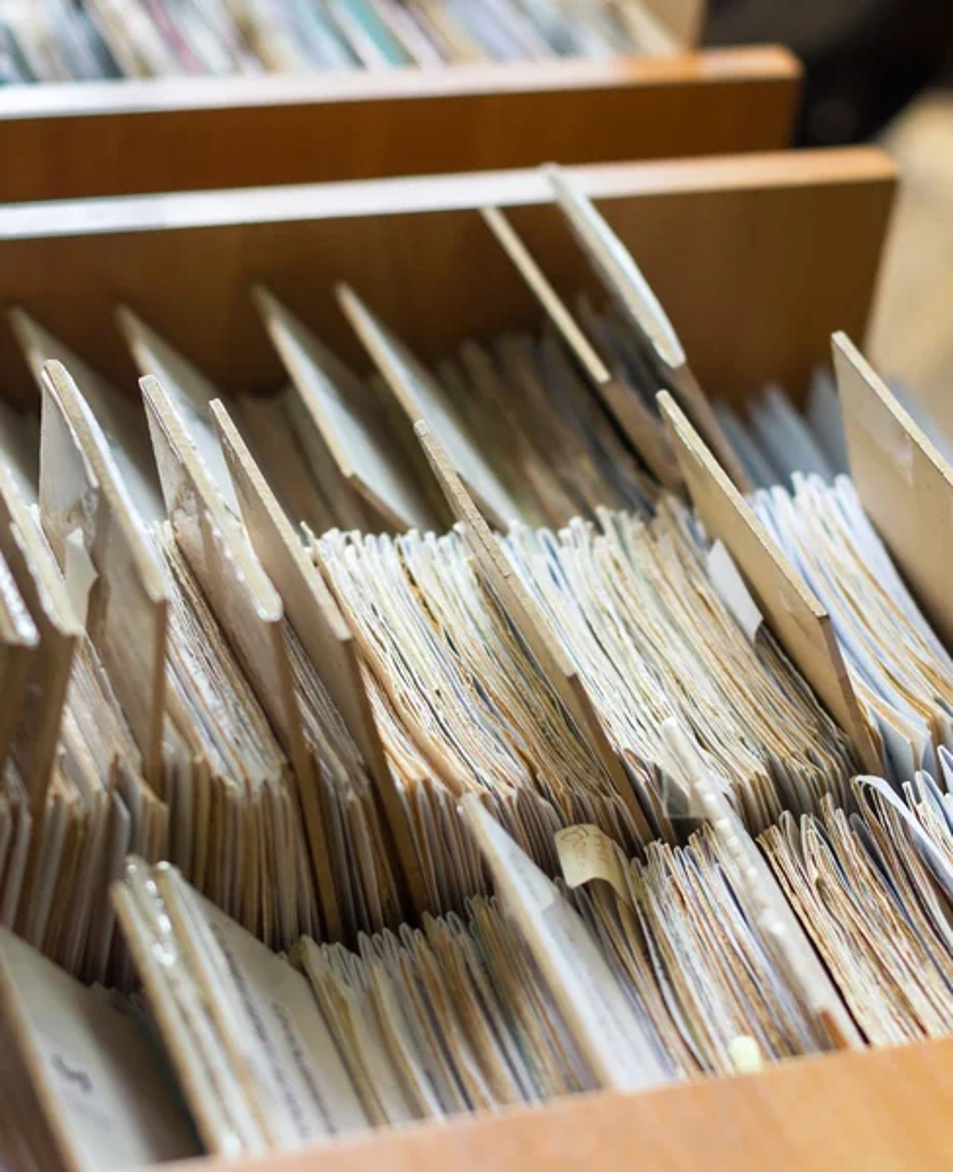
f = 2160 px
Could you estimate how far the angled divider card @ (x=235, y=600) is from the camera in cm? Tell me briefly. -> Estimated at 75.6 centimeters.
